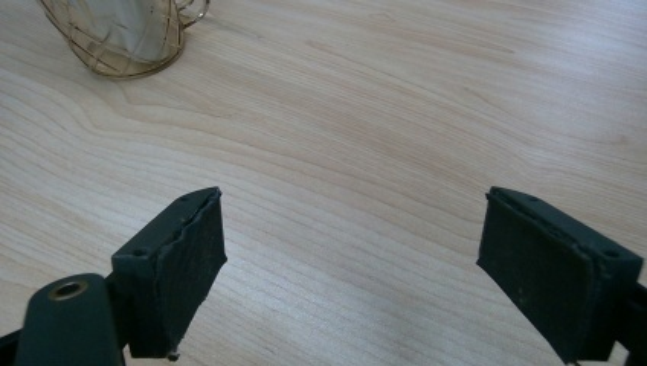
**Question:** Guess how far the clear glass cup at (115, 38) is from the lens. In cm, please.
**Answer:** Approximately 19.4 cm.

